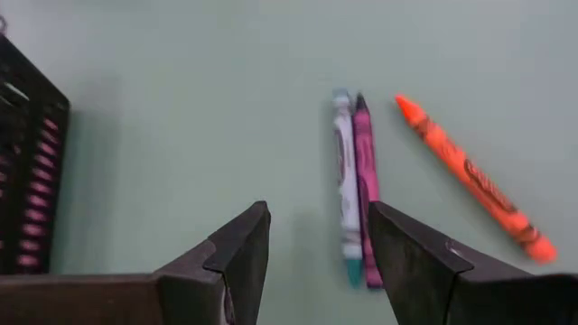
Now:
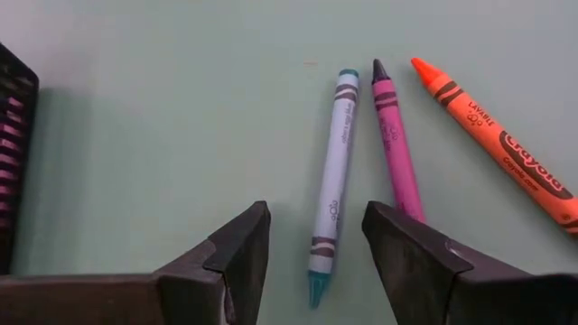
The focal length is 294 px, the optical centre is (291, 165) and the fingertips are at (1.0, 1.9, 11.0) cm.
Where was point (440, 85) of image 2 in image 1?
[418, 120]
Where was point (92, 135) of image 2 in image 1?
[118, 152]
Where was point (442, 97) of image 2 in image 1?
[420, 130]
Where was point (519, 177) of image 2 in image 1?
[479, 197]
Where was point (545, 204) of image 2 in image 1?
[498, 219]
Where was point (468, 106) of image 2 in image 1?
[441, 139]
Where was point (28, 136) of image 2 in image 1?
[61, 152]
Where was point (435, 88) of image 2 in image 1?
[415, 122]
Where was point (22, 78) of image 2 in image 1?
[56, 103]
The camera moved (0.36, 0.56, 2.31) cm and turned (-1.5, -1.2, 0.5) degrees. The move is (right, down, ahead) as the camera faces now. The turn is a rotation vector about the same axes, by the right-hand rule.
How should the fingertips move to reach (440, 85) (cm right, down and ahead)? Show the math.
Same point in image 1: (418, 120)
Lens distortion: small
Without the rotation = (418, 120) rotated by (1.5, 1.2, -0.5) degrees = (426, 110)
Disparity in y = 110 - 85 = 25 px
Pixels from centre = 110 - 165 = -55 px
Depth = (focal length * move down - pixels from centre * move ahead) / disparity = (294 * 0.56 - (-55) * 2.31) / 25 = (164.64 - (-127.05)) / 25 = 291.69 / 25 = 11.7 cm
Right of the camera = (x - centre x) * depth / focal length = (440 - 291) * 11.7 / 294 = 5.9 cm
Down from the camera = (y - centre y) * depth / focal length = (85 - 165) * 11.7 / 294 = -3.2 cm
From the fingertips = (right, down, depth) - fingertips = (5.9, -3.2, 11.7) - (1.0, 1.9, 11.0) = (4.9, -5.1, 0.7) cm
Between the fingers? no
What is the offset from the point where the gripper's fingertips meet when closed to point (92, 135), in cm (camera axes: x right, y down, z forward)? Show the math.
Same point in image 1: (118, 152)
Lens distortion: small
Without the rotation = (118, 152) rotated by (1.5, 1.2, -0.5) degrees = (126, 146)
Disparity in x = 126 - 92 = 34 px
Pixels from centre = 126 - 291 = -165 px
Depth = (focal length * move right - pixels from centre * move ahead) / disparity = (294 * 0.36 - (-165) * 2.31) / 34 = (105.84 - (-381.15)) / 34 = 486.99 / 34 = 14.3 cm
Right of the camera = (x - centre x) * depth / focal length = (92 - 291) * 14.3 / 294 = -9.7 cm
Down from the camera = (y - centre y) * depth / focal length = (135 - 165) * 14.3 / 294 = -1.5 cm
From the fingertips = (right, down, depth) - fingertips = (-9.7, -1.5, 14.3) - (1.0, 1.9, 11.0) = (-10.7, -3.4, 3.3) cm
Between the fingers? no
